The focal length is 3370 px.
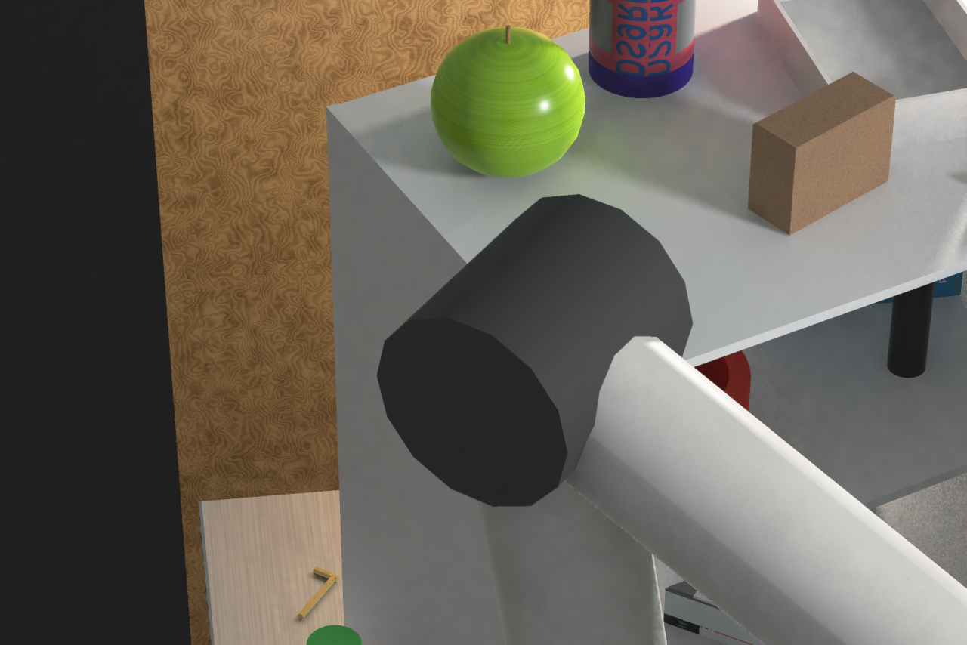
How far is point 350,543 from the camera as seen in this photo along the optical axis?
6.698 feet

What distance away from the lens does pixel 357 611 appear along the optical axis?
81.39 inches

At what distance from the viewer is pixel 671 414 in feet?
4.992

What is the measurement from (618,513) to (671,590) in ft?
1.335

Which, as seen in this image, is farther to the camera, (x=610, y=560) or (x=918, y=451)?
(x=918, y=451)

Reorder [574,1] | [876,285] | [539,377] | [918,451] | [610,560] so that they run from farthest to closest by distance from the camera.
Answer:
1. [574,1]
2. [918,451]
3. [876,285]
4. [610,560]
5. [539,377]

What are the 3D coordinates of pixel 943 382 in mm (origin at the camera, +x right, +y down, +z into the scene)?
(259, 34, 1899)

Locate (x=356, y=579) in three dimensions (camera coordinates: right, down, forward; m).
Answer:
(-0.077, 0.157, 2.052)

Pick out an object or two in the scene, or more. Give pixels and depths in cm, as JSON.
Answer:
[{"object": "hex key", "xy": [321, 591], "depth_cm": 219.2}, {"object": "box", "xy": [820, 152], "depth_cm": 174.6}]

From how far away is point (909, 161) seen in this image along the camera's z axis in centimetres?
181.7

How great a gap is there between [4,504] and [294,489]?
708mm

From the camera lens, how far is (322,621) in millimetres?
2177

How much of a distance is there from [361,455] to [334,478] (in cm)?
69.6

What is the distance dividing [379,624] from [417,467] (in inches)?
6.86

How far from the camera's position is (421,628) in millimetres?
1973

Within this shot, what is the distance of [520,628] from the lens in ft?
5.318

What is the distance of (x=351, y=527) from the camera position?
2.030 meters

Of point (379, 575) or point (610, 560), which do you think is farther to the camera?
point (379, 575)
